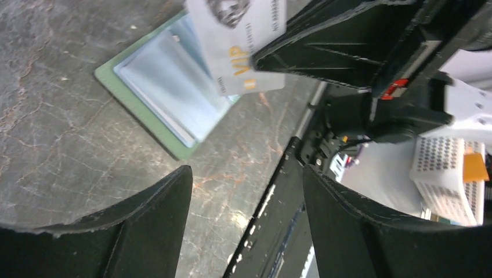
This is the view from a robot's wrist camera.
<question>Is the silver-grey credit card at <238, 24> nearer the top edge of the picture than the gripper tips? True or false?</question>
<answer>True.</answer>
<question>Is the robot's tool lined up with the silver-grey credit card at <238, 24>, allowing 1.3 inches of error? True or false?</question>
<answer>False</answer>
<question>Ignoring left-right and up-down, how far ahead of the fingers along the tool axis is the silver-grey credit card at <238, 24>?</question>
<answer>63 millimetres forward.</answer>
